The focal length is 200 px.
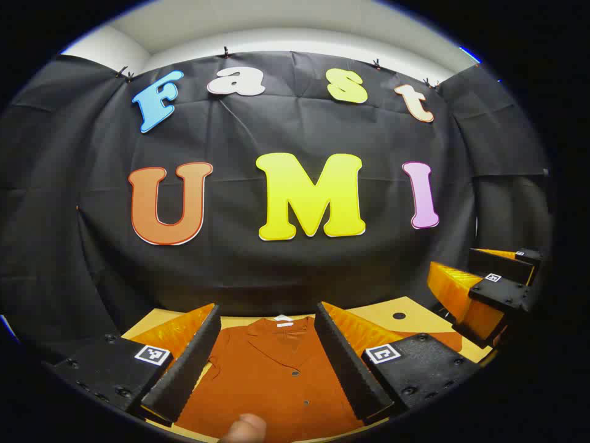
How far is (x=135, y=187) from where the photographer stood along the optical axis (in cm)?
49.9

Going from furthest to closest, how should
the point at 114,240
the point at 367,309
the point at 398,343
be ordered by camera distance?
1. the point at 367,309
2. the point at 114,240
3. the point at 398,343

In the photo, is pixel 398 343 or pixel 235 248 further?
pixel 235 248

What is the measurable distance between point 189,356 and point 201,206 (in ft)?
1.800

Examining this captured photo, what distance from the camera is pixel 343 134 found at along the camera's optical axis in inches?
24.71

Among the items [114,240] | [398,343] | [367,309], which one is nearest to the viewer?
[398,343]

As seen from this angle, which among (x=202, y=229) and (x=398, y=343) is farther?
(x=202, y=229)

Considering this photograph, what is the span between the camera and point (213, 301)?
58.1cm

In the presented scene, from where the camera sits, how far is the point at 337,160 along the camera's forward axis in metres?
0.616

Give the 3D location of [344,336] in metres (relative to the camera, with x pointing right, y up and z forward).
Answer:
(0.030, -0.073, 0.091)

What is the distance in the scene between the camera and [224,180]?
558 mm

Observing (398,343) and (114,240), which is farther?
(114,240)

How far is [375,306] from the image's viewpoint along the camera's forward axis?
0.677m

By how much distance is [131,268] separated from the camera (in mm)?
500

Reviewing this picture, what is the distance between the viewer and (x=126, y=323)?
0.489 m

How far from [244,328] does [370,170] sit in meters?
0.745

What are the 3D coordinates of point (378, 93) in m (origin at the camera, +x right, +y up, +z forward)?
(0.410, 0.664, 0.665)

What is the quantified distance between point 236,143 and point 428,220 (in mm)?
795

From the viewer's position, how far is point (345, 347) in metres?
0.080

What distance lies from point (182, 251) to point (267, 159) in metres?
0.425

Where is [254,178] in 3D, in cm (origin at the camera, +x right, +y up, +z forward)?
(-12.2, 14.8, 57.3)

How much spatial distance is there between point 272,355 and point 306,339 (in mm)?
127

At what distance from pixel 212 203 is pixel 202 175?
0.370ft
